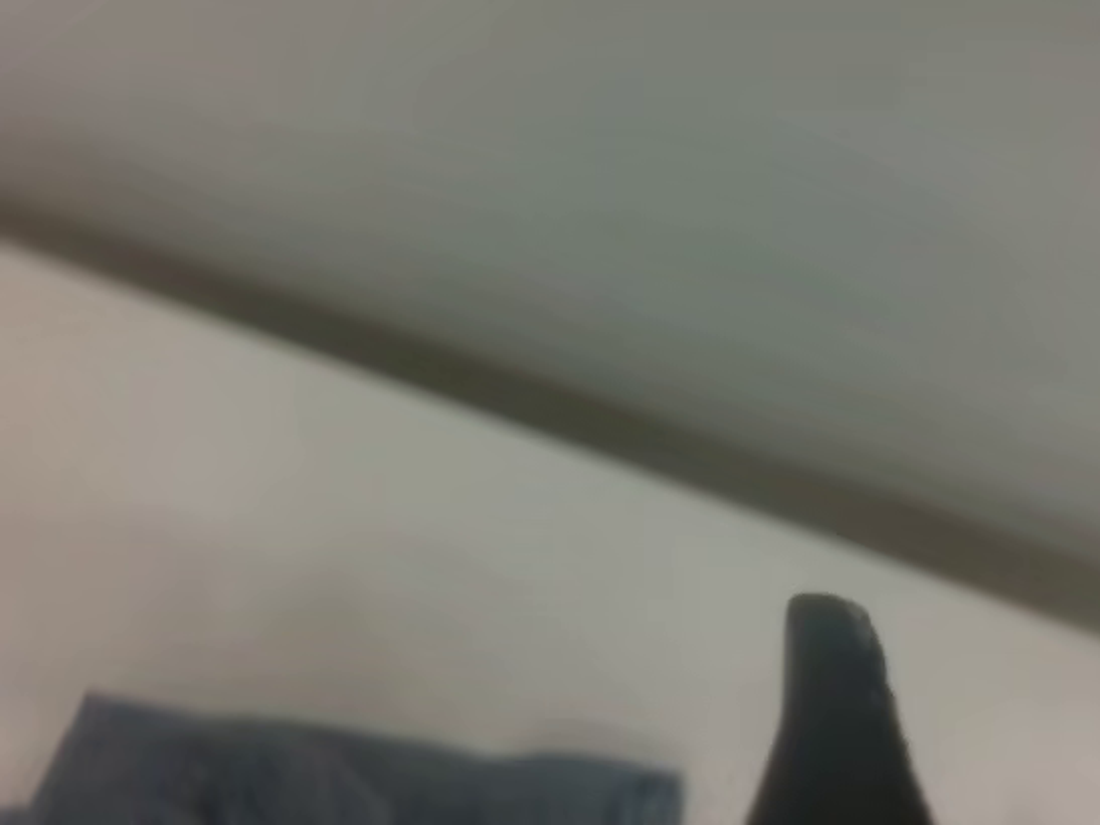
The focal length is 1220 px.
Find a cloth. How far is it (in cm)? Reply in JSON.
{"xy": [131, 763], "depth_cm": 51.1}
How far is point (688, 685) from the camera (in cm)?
51.9
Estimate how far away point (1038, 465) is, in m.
0.56
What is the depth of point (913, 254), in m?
0.48
